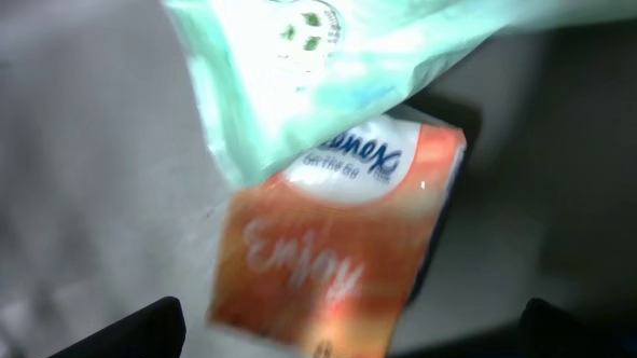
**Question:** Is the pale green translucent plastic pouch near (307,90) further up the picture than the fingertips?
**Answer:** yes

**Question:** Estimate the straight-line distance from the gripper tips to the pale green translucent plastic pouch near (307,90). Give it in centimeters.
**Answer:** approx 6.0 centimeters

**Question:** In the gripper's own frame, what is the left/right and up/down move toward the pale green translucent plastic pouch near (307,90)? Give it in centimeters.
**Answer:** left by 0.8 centimeters, up by 5.8 centimeters

